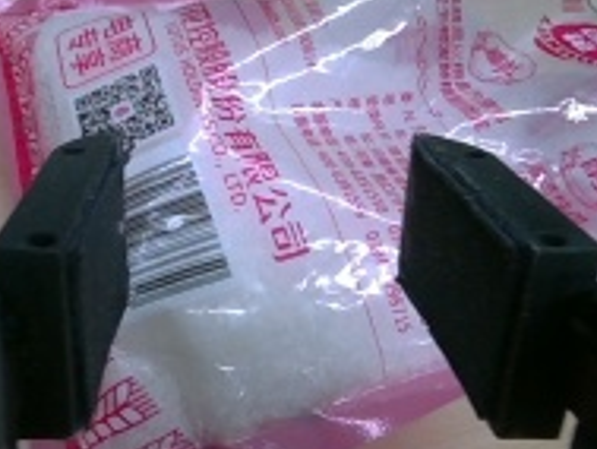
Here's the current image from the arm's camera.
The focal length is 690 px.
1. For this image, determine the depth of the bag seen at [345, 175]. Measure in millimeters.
155 millimeters
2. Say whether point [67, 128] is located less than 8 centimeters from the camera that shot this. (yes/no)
no
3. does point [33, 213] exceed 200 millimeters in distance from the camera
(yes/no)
no
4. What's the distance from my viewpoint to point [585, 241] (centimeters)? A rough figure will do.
8 centimeters
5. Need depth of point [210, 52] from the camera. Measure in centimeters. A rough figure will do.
16 centimeters
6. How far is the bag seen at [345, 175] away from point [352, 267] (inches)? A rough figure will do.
1 inch
